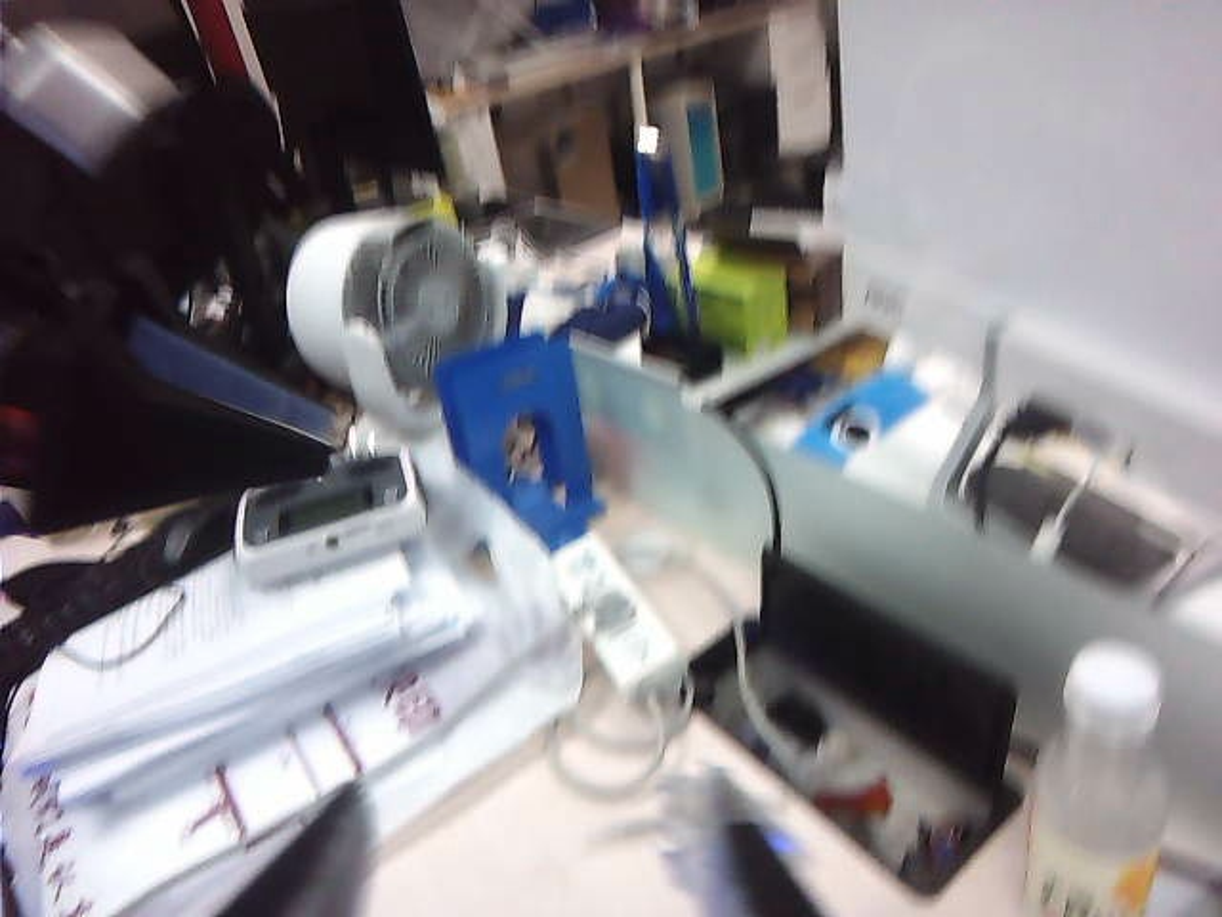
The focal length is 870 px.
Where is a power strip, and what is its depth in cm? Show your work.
Position in the image: (631, 639)
Edges: (587, 639), (645, 602)
Size in pixels = sqrt((645 - 587)^2 + (639 - 602)^2) = 69 px
True size: about 5.9 cm
Distance = focal length * true size / size in pixels = 870 * 5.9 / 69 = 74.4 cm
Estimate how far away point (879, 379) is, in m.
0.990
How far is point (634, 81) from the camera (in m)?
4.221
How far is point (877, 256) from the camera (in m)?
0.851
